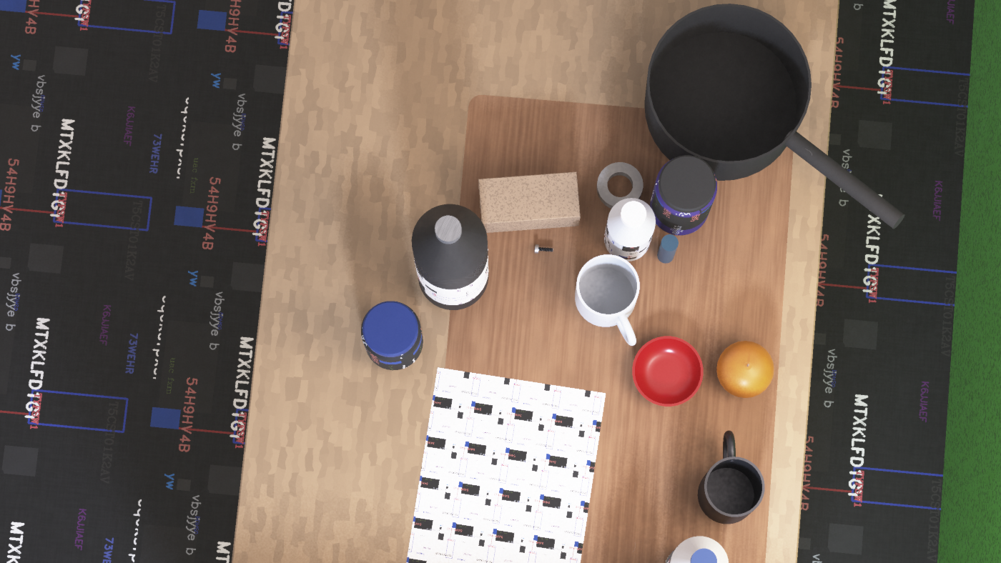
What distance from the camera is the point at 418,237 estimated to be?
3.030m

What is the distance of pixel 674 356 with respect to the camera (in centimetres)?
325.3

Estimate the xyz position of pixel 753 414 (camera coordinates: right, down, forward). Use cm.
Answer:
(31.2, 16.4, 324.6)

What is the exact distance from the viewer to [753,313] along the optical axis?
326.7 cm

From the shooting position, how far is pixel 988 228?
389.5cm

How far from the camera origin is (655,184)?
10.394 ft

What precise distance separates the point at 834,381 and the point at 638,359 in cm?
96.0

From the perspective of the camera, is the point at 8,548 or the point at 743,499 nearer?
the point at 743,499

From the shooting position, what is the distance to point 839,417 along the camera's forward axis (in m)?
4.119

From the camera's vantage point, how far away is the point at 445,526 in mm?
3223

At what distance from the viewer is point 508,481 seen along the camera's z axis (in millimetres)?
3232

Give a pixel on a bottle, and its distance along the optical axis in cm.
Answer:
[629, 228], 314.2 cm

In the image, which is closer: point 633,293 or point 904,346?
point 633,293

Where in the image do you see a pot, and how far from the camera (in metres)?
(738, 98), 3.309 metres

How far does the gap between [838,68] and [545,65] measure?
1.017 meters

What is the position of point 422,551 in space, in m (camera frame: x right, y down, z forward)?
(-0.095, 0.331, 3.218)

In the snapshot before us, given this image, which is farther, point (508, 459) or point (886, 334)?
point (886, 334)

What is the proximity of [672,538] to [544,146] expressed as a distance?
0.514 metres

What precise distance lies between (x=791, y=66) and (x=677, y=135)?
0.544 feet
